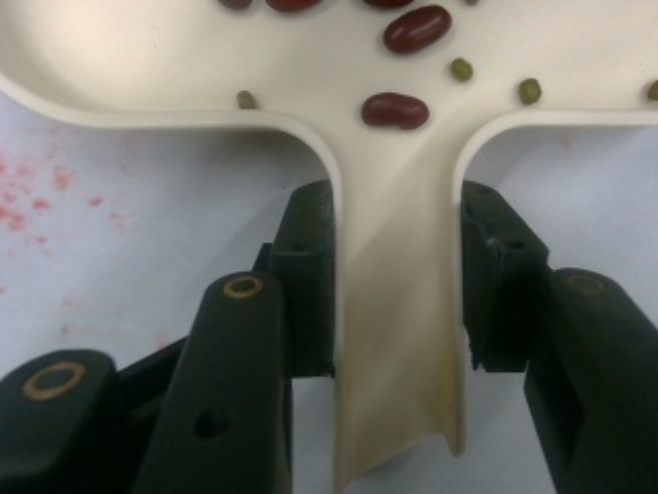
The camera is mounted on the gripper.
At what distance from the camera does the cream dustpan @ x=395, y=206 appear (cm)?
approximately 9.6 cm

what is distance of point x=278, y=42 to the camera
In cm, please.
approximately 9.7 cm

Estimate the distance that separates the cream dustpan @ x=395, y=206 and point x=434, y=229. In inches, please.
approximately 0.4 in

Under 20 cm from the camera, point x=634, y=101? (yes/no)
yes

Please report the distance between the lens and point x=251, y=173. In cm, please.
approximately 10.8 cm

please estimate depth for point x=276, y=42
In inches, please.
approximately 3.8 in

